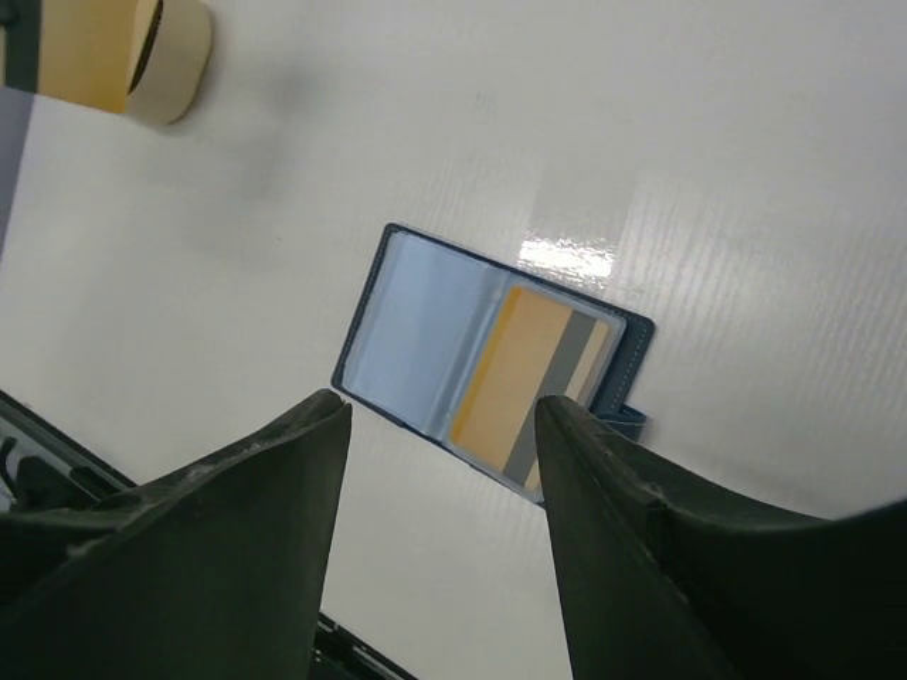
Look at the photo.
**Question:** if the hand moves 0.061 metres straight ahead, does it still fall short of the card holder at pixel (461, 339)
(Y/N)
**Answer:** Y

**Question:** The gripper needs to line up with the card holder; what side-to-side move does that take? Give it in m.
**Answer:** Right 0.008 metres

